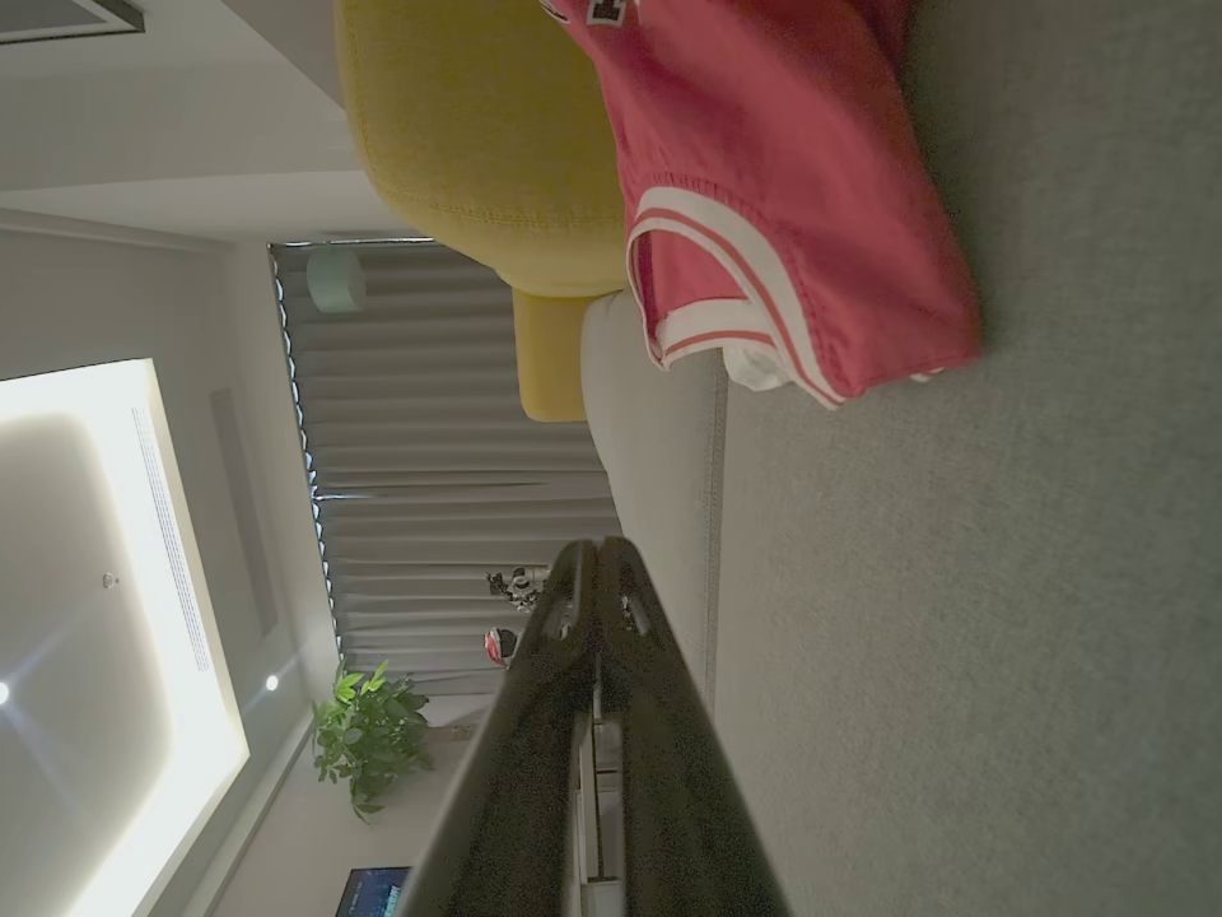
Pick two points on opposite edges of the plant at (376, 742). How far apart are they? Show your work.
Real size ≈ 61.4 cm
Edge pixels: (332, 692), (404, 773)
Apparent size = √((404 − 332)² + (773 − 692)²) = 108 px
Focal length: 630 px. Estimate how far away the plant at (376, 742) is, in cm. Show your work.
Distance = focal length × real size / apparent size = 630 × 61.4 / 108 = 358.2 cm
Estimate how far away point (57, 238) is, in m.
2.368
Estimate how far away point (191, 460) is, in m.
3.257
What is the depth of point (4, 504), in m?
2.106
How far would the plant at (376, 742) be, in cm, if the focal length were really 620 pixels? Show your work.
Distance = focal length × real size / apparent size = 620 × 61.4 / 108 = 352.5 cm
